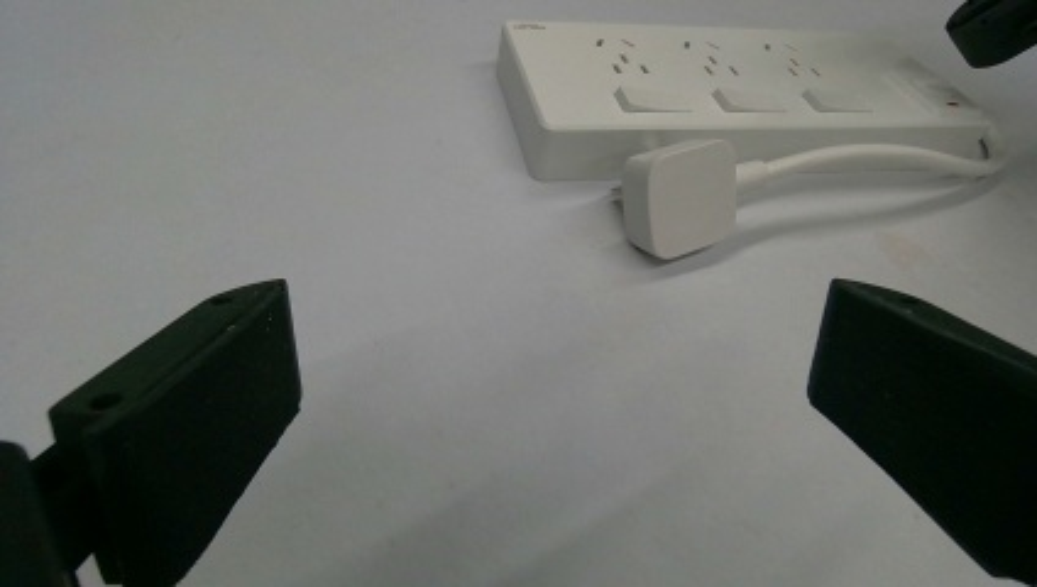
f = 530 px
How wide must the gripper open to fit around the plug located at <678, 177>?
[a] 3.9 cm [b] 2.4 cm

a

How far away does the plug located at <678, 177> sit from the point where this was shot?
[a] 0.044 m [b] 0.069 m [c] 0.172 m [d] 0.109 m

c

